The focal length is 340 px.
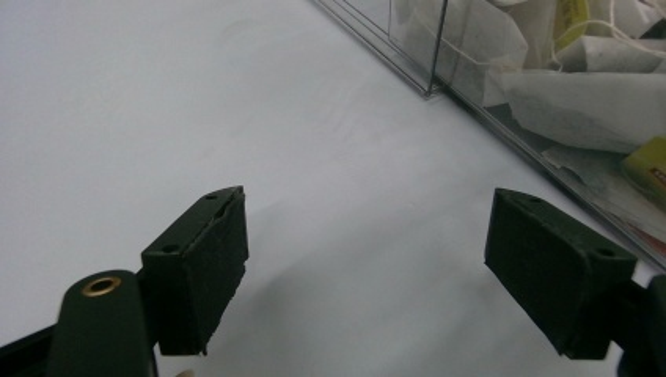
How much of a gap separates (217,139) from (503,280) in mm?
124

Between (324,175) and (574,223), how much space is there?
86 millimetres

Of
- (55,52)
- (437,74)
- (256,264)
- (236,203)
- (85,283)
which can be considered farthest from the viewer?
(55,52)

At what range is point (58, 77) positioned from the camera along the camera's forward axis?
0.189 meters

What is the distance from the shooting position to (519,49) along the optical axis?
0.110m

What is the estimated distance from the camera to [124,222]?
0.132 metres

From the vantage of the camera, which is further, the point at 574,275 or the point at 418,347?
the point at 418,347

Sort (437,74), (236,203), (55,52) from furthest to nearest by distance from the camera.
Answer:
(55,52)
(437,74)
(236,203)

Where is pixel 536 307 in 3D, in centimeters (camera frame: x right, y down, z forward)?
(4.5, 2.6, 7.5)

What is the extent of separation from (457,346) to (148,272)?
8.4cm

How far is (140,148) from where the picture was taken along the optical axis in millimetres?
154

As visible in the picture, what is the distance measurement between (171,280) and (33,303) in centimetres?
9.3

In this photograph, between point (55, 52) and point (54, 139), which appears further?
point (55, 52)

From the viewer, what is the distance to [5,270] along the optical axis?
0.124m

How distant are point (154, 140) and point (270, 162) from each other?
58 mm

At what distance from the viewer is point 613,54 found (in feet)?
0.291

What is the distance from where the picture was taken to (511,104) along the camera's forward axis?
4.82 inches

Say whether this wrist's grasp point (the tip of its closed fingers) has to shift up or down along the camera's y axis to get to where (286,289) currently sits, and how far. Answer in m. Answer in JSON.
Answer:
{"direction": "down", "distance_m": 0.026}

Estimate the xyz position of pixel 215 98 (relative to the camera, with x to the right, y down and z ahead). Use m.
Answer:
(-0.058, -0.045, 0.168)

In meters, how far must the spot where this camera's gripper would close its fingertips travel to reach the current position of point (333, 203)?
0.018

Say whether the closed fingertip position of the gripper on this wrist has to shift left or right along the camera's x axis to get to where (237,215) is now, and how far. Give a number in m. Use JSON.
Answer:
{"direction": "left", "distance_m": 0.034}

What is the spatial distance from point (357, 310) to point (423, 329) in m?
0.020

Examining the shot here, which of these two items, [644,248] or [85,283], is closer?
[85,283]

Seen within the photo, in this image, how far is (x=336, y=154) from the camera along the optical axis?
0.465 ft

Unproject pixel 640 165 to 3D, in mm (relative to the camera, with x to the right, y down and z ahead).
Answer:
(89, -7, 98)

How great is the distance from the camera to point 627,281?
0.201ft

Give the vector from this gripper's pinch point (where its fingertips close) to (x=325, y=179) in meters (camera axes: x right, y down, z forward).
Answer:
(-0.012, -0.011, 0.022)
